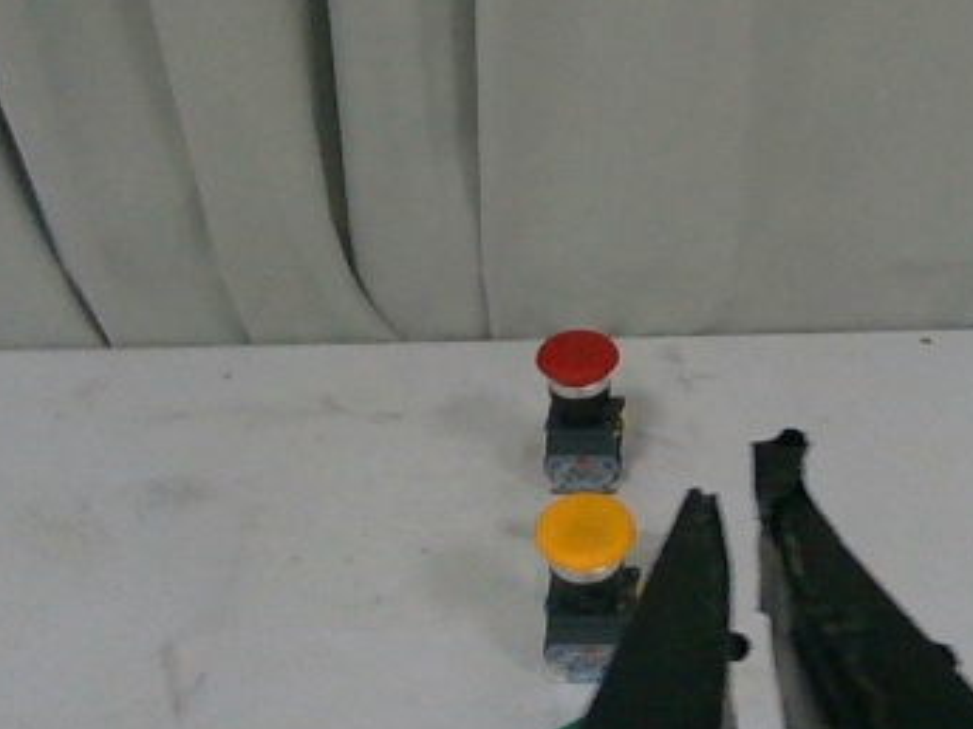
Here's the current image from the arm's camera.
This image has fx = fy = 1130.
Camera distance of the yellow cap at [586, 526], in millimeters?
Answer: The depth is 423 millimeters.
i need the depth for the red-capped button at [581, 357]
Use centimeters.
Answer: Somewhere near 51.8 centimeters.
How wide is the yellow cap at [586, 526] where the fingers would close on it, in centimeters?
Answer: Close to 3.7 centimeters.
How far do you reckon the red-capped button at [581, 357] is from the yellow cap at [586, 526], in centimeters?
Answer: About 11.0 centimeters, straight-line.
